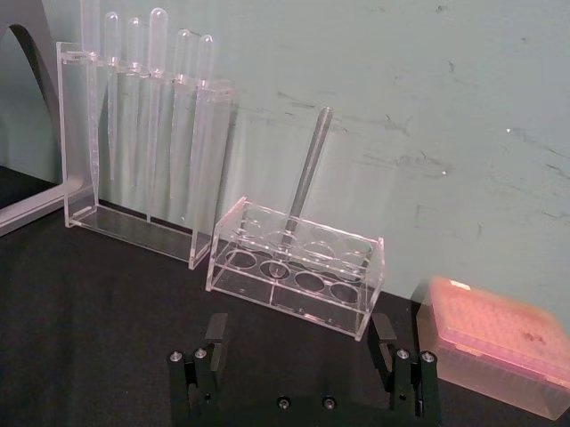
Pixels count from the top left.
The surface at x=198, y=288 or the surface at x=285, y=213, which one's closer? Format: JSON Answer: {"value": "surface at x=198, y=288"}
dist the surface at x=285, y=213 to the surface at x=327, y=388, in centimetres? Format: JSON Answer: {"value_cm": 19}
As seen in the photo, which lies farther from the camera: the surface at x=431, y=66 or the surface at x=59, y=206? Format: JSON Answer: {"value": "surface at x=59, y=206"}
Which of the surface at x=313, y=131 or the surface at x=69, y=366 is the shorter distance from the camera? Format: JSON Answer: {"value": "surface at x=69, y=366"}
